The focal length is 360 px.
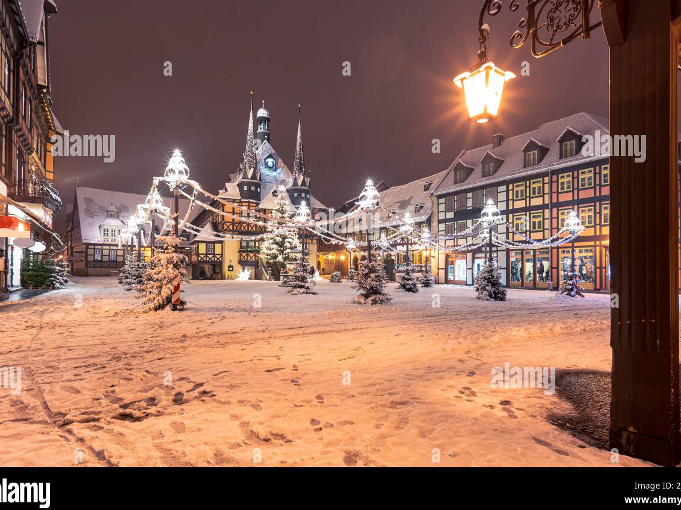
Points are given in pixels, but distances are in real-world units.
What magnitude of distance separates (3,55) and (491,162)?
32524 millimetres

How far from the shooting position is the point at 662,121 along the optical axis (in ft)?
9.87

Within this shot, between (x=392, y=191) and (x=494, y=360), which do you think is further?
(x=392, y=191)

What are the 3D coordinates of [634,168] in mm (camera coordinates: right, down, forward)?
(2630, -780, 3156)

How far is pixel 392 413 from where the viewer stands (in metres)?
4.13

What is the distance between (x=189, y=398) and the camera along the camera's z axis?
15.1 feet

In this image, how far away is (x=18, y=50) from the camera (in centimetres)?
1902

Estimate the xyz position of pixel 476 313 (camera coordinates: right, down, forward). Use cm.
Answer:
(486, 209, 1275)

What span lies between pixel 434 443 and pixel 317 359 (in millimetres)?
3439

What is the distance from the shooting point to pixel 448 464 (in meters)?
3.04

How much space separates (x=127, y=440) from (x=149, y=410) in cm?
73

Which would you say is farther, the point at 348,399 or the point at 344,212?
the point at 344,212

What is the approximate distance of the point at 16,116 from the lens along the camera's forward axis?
18.9 meters

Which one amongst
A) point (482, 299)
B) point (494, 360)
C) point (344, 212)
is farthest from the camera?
point (344, 212)

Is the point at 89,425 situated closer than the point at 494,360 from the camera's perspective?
Yes

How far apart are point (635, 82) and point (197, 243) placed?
4255 centimetres

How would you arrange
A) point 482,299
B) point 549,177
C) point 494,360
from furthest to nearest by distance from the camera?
point 549,177, point 482,299, point 494,360

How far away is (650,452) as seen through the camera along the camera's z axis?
301 centimetres

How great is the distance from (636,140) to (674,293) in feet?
4.49

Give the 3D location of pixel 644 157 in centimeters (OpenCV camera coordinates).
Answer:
(267, -85, 309)

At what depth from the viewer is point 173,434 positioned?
11.8ft

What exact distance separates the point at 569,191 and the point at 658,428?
27286 mm

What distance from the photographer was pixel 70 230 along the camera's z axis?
54197 mm
